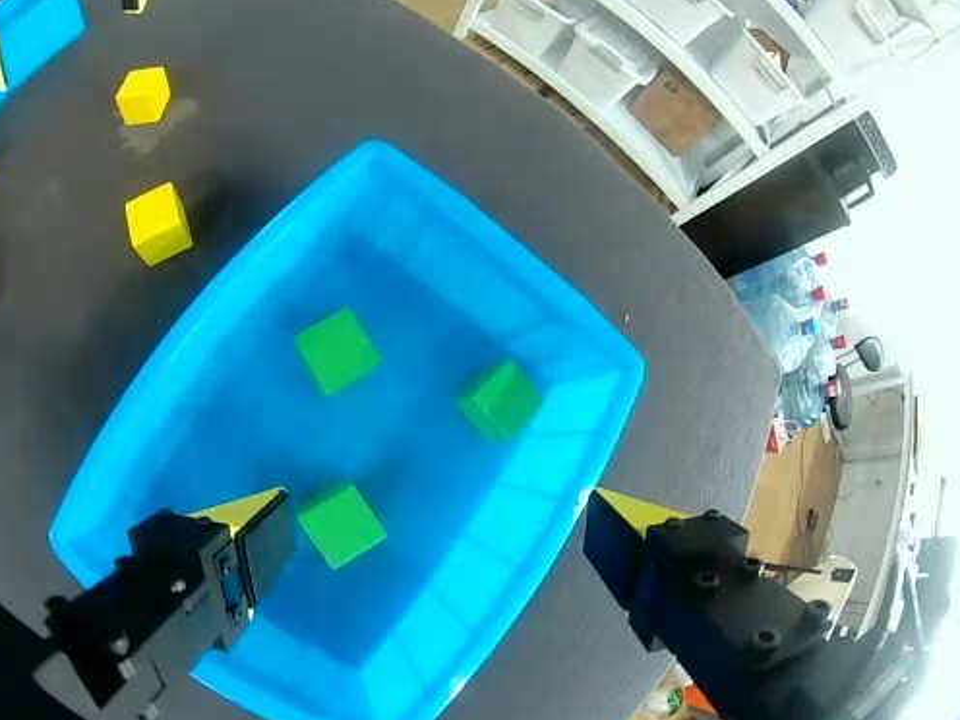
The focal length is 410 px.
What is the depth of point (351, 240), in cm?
21.2
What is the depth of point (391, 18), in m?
0.273
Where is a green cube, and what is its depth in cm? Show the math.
Position in the image: (335, 347)
Edge pixels: (321, 320), (353, 380)
Size in pixels = √((353 - 321)² + (380 - 320)²) = 68 px
Physical size ≈ 3.0 cm
Distance = focal length · physical size / size in pixels = 410 · 3.0 / 68 = 18.1 cm
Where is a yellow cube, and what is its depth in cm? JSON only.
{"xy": [159, 231], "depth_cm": 16.2}
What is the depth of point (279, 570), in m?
0.088
